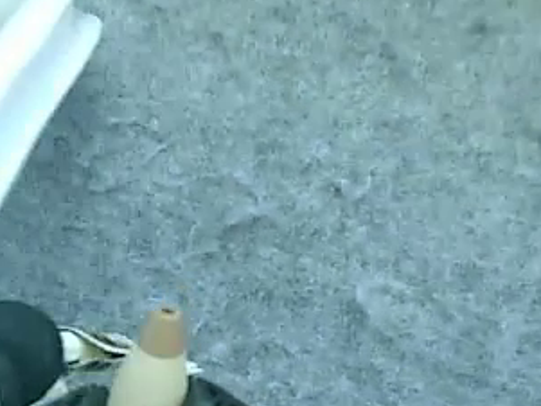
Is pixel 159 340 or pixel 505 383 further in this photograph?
pixel 505 383

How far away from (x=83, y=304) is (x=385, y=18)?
139 mm

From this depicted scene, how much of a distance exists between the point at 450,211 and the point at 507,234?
0.065 feet

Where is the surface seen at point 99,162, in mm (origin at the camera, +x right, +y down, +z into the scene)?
(-58, -14, 273)

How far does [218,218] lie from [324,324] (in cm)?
5.0

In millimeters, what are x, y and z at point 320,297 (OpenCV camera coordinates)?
(17, 32, 273)

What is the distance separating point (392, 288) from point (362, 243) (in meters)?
0.018

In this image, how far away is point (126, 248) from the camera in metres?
0.273

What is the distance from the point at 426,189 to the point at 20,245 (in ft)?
0.454

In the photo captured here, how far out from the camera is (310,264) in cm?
27.3

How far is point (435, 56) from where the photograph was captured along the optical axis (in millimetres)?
275

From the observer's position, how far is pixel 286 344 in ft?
0.894

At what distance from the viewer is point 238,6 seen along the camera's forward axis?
0.904ft

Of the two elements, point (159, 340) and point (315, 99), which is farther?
point (315, 99)

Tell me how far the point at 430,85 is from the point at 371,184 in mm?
37

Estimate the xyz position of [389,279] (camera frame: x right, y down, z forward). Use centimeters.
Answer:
(3.9, 2.5, 27.3)

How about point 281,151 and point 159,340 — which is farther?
point 281,151

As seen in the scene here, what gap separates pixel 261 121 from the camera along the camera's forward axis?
0.274 m

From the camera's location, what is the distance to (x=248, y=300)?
0.895ft

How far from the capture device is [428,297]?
0.273m

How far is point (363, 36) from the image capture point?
275 millimetres
